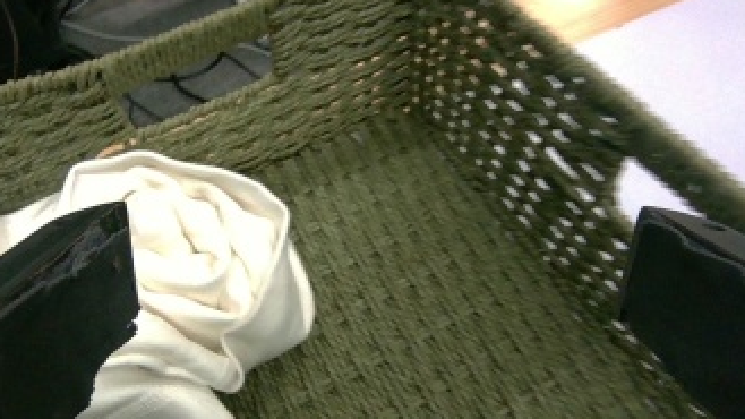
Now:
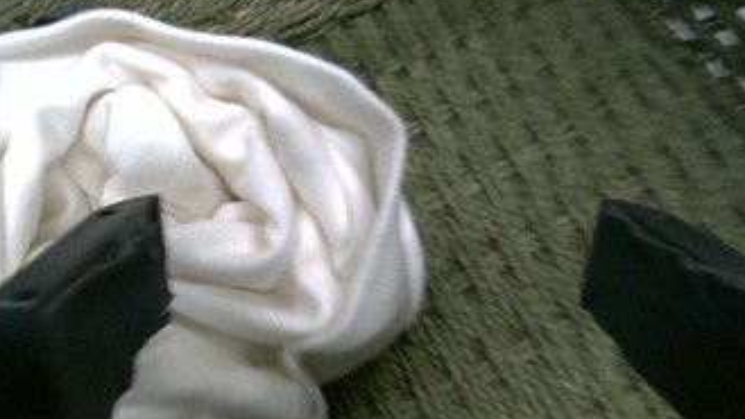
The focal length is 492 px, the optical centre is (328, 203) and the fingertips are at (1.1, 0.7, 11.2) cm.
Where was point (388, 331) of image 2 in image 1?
[284, 334]
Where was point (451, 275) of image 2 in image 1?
[333, 313]
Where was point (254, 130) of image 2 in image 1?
[212, 214]
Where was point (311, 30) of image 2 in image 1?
[253, 166]
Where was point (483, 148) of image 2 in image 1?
[357, 238]
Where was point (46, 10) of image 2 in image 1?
[97, 149]
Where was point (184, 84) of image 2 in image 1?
[175, 189]
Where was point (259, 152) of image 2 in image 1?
[214, 226]
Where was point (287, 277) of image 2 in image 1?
[224, 295]
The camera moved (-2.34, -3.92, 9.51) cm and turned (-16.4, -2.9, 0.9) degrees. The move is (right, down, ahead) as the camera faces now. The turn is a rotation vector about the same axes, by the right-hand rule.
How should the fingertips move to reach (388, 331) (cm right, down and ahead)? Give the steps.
Same point in image 1: (284, 334)
Lens distortion: small
With the camera's turn undone = (284, 334) rotated by (16.4, 2.9, -0.9) degrees = (311, 190)
Parallax in y = 190 - 331 = -141 px
Pixels from centre = 190 - 203 = -13 px
Depth = (focal length * move down - pixels from centre * move ahead) / parallax = (492 * (-3.92) - (-13) * 9.51) / (-141) = (-1928.64 - (-123.63)) / (-141) = -1805.01 / (-141) = 12.8 cm
Right of the camera = (x - centre x) * depth / focal length = (388 - 328) * 12.8 / 492 = 1.6 cm
Down from the camera = (y - centre y) * depth / focal length = (331 - 203) * 12.8 / 492 = 3.3 cm
From the fingertips = (right, down, depth) - fingertips = (1.6, 3.3, 12.8) - (1.1, 0.7, 11.2) = (0.5, 2.6, 1.6) cm
Is that point where the fingertips would close? no
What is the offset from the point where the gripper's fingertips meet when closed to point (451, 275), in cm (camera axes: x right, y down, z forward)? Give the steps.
Same point in image 1: (333, 313)
Lens distortion: small
With the camera's turn undone = (333, 313) rotated by (16.4, 2.9, -0.9) degrees = (358, 170)
Parallax in y = 170 - 275 = -105 px
Pixels from centre = 170 - 203 = -33 px
Depth = (focal length * move down - pixels from centre * move ahead) / parallax = (492 * (-3.92) - (-33) * 9.51) / (-105) = (-1928.64 - (-313.83)) / (-105) = -1614.81 / (-105) = 15.4 cm
Right of the camera = (x - centre x) * depth / focal length = (451 - 328) * 15.4 / 492 = 3.9 cm
Down from the camera = (y - centre y) * depth / focal length = (275 - 203) * 15.4 / 492 = 2.3 cm
From the fingertips = (right, down, depth) - fingertips = (3.9, 2.3, 15.4) - (1.1, 0.7, 11.2) = (2.8, 1.6, 4.2) cm
Is that point where the fingertips would close? no
